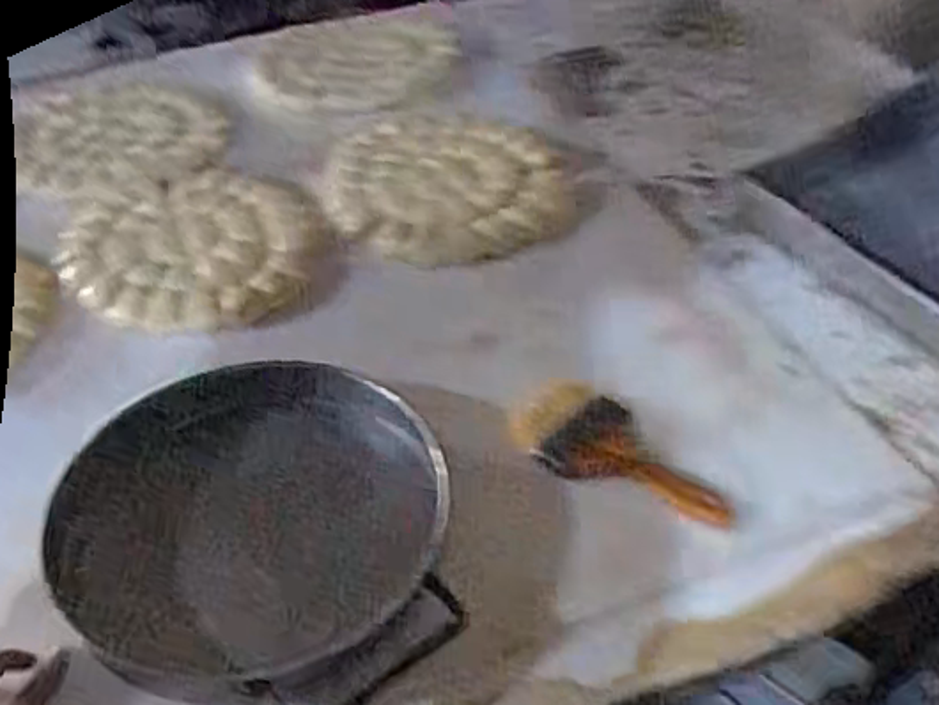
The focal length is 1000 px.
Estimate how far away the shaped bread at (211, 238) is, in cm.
111.3
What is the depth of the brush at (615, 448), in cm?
87.4
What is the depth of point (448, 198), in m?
1.17
